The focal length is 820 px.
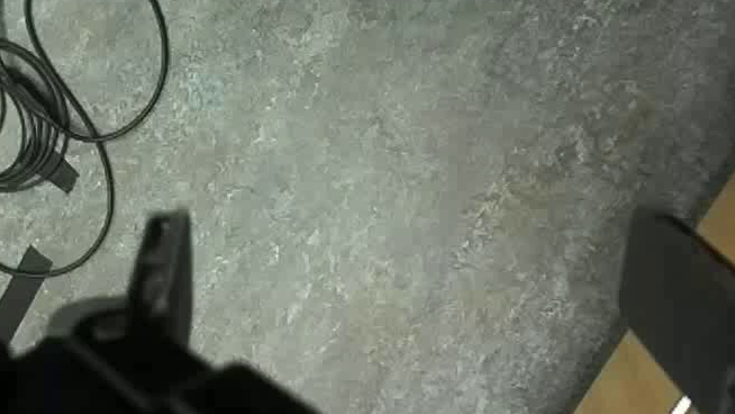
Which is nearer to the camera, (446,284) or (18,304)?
(446,284)

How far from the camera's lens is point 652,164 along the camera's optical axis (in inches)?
46.67

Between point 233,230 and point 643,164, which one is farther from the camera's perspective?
point 233,230

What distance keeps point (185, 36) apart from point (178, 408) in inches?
46.83

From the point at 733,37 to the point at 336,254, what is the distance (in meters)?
0.608

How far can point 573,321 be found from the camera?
1234 mm

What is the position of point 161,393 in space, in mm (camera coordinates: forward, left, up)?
(97, 24, -22)

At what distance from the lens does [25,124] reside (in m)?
1.270

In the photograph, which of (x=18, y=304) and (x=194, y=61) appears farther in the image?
(x=18, y=304)

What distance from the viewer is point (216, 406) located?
93 millimetres

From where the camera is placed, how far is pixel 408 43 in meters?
1.187

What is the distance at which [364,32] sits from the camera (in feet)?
3.904

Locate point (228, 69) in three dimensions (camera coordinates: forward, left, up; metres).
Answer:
(1.220, 0.209, 0.208)

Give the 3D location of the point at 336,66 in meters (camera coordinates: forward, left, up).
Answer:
(1.203, 0.046, 0.205)

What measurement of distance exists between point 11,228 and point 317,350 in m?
0.540

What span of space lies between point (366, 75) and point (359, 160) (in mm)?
124

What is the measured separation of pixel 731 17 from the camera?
114.3 cm

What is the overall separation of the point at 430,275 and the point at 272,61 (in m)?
0.391

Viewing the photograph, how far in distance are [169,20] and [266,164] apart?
0.877 feet

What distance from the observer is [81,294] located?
1314 mm

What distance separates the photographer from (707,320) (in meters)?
0.143
